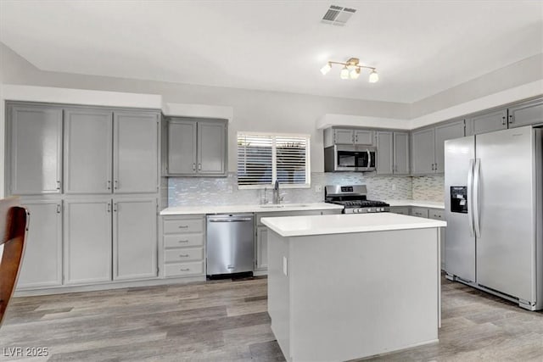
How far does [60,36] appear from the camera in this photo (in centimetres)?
274

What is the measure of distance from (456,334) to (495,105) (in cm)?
274

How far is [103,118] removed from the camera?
10.4 ft

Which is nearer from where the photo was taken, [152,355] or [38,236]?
[152,355]

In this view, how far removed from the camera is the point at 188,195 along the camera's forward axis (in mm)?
4031

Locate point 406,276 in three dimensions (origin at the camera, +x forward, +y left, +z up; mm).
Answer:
(1979, -1046, -741)

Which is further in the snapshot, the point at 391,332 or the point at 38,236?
the point at 38,236

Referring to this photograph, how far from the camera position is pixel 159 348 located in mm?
2029

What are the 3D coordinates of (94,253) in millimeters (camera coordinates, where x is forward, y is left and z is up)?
(3148, 2174, -886)

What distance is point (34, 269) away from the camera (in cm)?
300

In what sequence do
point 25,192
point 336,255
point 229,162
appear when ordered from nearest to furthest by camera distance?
point 336,255
point 25,192
point 229,162

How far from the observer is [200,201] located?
407 centimetres

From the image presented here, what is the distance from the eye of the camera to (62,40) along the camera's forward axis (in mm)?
2805

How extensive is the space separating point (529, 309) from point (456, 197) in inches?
51.7

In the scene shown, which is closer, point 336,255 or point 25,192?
point 336,255

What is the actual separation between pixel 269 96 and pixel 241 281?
2976 mm

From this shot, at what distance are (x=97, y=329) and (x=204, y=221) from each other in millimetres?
1558

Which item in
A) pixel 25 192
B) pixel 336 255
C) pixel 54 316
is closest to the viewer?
pixel 336 255

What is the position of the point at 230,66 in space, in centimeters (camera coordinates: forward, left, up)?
(345, 55, 154)

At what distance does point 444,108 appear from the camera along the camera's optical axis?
14.5ft

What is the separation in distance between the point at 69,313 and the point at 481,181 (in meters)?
4.69

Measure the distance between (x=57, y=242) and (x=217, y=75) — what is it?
9.72 feet

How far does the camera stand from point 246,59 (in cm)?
325
